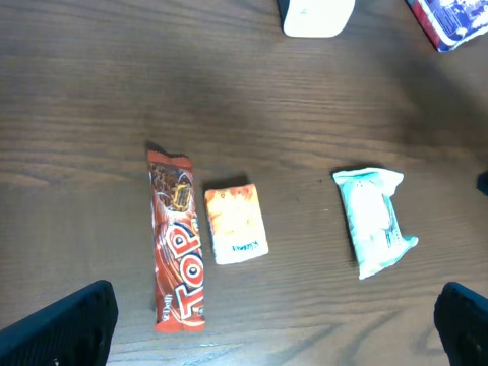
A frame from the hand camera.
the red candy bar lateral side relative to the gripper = left
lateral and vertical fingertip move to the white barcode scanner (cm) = right: 5.0 / up: 7.7
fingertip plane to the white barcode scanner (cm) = 40.1
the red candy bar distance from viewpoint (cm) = 32.2
